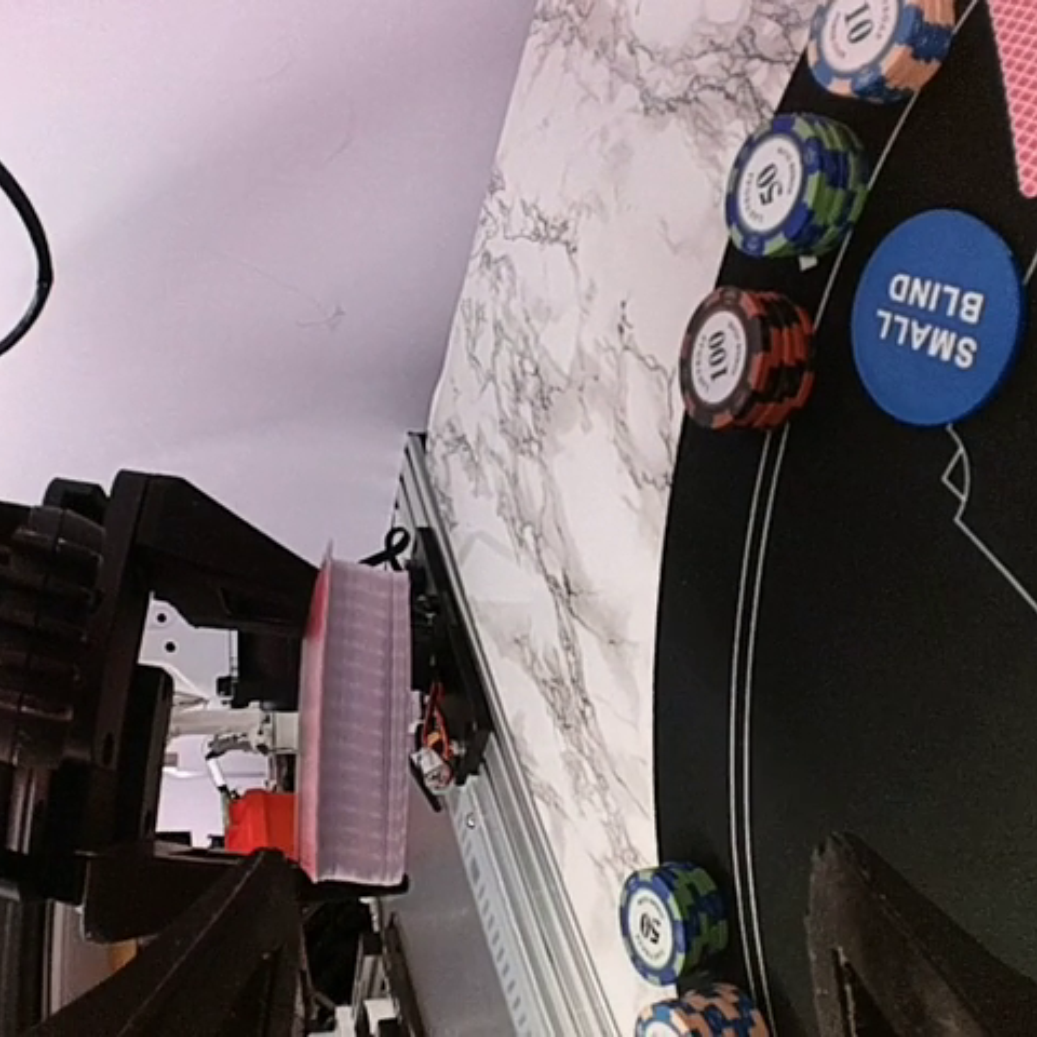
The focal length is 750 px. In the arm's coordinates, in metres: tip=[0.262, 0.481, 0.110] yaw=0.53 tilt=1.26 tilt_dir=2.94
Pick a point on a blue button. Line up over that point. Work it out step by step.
Blue button: at (938, 301)
Spot straight below the gripper: (970, 797)
Gap right in the picture ≈ 0.011 m, ignoring height (the point only appears left of the landing spot because of the viewpoint)
Gap up in the picture ≈ 0.106 m
Picture right, in the arm's axes = (cos(yaw), sin(yaw)) = (cos(0.53), sin(0.53)) = (0.863, 0.506)
Picture up, in the arm's axes = (-sin(yaw), cos(yaw)) = (-0.506, 0.863)
Move = gap right × picture right + gap up × picture up = 0.011 × (0.863, 0.506) + 0.106 × (-0.506, 0.863) = (-0.044, 0.097) m
Target = tip + move = (0.262, 0.481) + (-0.044, 0.097) = (0.218, 0.578) m
Length of the move = √((-0.044)² + 0.097²) = 0.107 m
Already lined up (within 0.02 m)? 0.107 ≥ 0.02, so no
